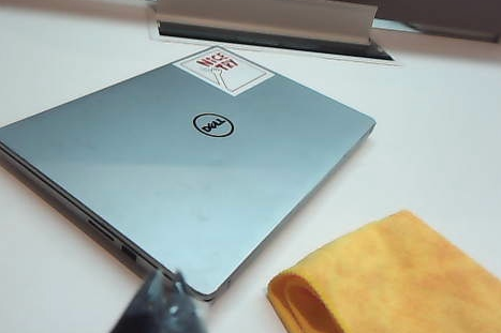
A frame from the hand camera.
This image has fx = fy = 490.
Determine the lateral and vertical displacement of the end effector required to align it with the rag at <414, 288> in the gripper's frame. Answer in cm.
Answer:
The alignment correction needed for the rag at <414, 288> in the gripper frame is 15 centimetres right and 21 centimetres down.
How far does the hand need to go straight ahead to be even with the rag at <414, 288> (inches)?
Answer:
The rag at <414, 288>: 7 inches.
